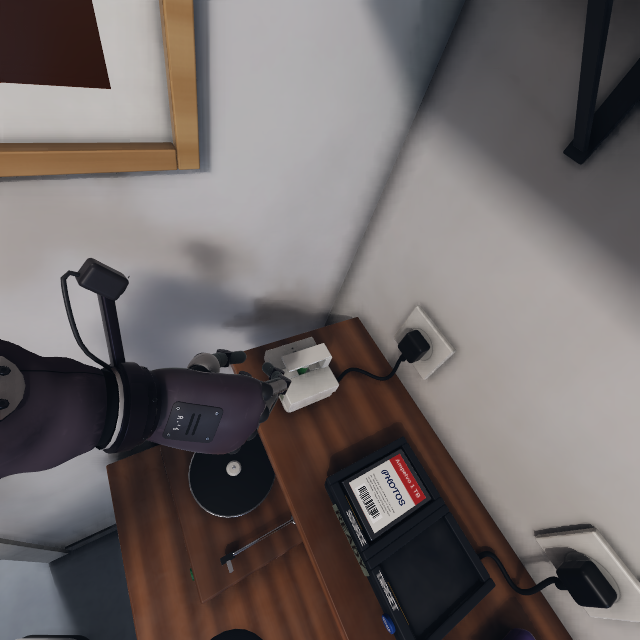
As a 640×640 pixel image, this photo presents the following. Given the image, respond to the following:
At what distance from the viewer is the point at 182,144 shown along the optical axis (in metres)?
0.292

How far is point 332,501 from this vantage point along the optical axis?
418 millimetres

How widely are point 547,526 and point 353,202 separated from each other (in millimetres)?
481

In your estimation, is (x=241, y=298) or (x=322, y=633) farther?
(x=322, y=633)

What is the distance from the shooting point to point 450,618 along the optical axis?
1.180 ft

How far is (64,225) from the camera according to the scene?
0.320 m

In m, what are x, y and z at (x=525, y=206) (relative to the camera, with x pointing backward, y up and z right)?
(-0.330, 0.112, 0.204)

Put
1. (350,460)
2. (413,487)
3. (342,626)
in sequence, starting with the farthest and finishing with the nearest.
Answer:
1. (350,460)
2. (413,487)
3. (342,626)

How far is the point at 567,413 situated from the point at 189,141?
452mm

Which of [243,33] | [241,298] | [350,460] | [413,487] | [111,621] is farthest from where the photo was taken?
[111,621]

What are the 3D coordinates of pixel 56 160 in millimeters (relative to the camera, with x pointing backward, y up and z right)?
(-258, 123, -204)

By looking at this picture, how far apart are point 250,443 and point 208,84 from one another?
703 millimetres

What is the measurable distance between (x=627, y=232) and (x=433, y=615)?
423mm

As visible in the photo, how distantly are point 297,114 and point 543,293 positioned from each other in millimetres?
309

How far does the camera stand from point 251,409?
28.9 centimetres

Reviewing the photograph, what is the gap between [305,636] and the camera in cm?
66.1

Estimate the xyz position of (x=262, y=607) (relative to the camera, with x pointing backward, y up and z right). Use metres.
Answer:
(-0.672, -0.579, -0.116)

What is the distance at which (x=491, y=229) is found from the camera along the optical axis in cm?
36.6

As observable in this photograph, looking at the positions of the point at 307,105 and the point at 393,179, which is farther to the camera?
the point at 393,179

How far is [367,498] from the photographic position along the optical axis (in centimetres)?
41.0

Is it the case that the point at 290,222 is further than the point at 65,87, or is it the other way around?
the point at 290,222

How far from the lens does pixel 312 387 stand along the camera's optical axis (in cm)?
47.2

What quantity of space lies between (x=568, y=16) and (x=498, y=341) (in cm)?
29.7
